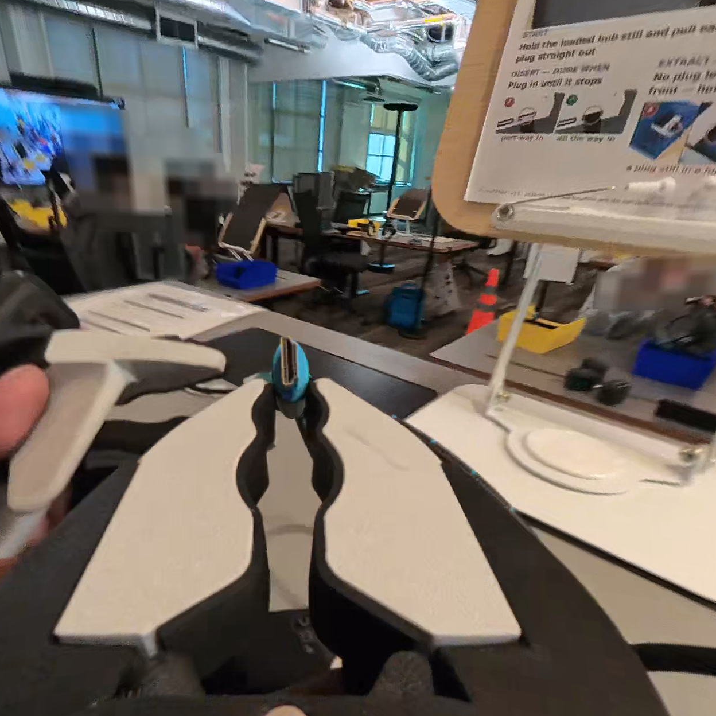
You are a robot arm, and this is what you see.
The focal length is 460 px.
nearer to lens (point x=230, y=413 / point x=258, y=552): Point x=258, y=552.
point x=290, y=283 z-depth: 273.8 centimeters.
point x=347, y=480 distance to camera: 8.9 centimeters.
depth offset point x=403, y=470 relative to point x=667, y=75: -23.7 centimeters.
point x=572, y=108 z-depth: 35.8 centimeters.
